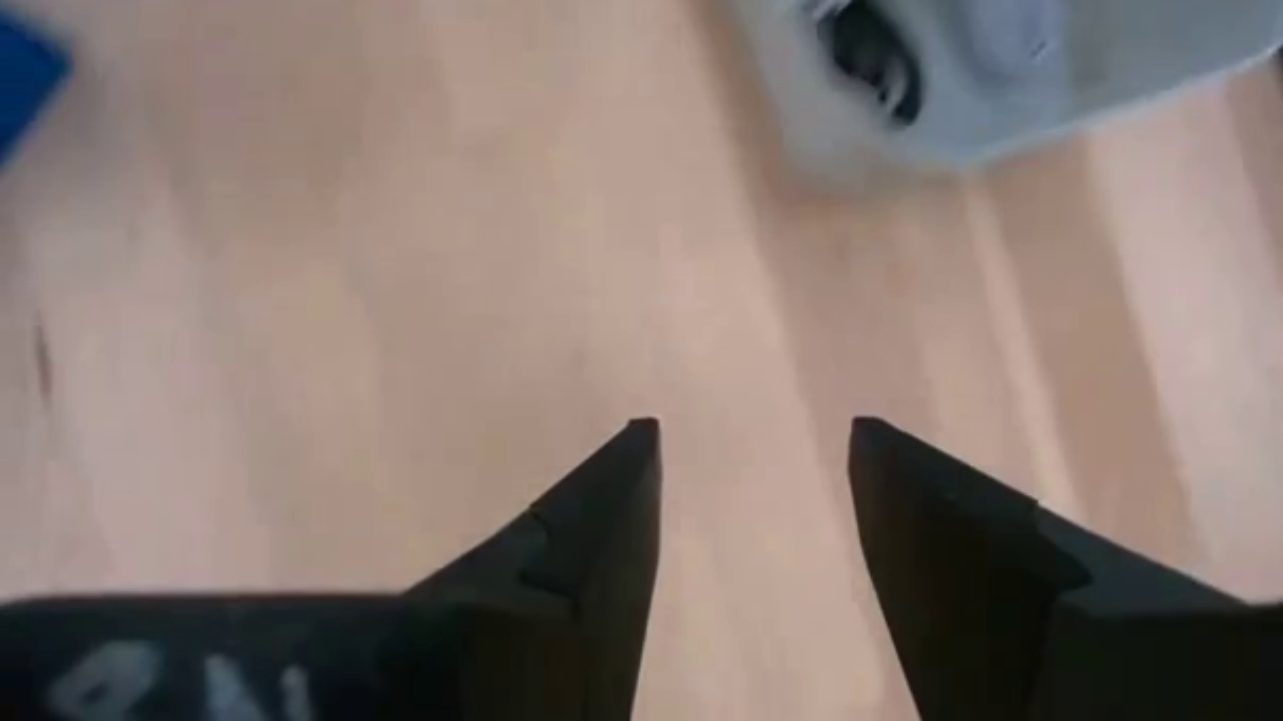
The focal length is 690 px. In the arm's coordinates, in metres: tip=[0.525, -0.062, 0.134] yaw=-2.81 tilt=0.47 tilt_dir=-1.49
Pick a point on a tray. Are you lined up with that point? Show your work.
Tray: at (1107, 43)
Going straight down, the gripper lands at: (659, 430)
Offset right in the image ≈ 0.161 m
Offset up in the image ≈ 0.142 m
Image right, in the arm's axes = (cos(yaw), sin(yaw)) = (cos(-2.81), sin(-2.81)) = (-0.946, -0.326)
Image up, in the arm's axes = (-sin(yaw), cos(yaw)) = (0.326, -0.946)
Move = offset right × image right + offset up × image up = 0.161 × (-0.946, -0.326) + 0.142 × (0.326, -0.946) = (-0.106, -0.187) m
Target = tip + move = (0.525, -0.062) + (-0.106, -0.187) = (0.419, -0.249) m
Distance to move = √((-0.106)² + (-0.187)²) = 0.215 m
Lined up (within 0.02 m)? 0.215 ≥ 0.02, so no
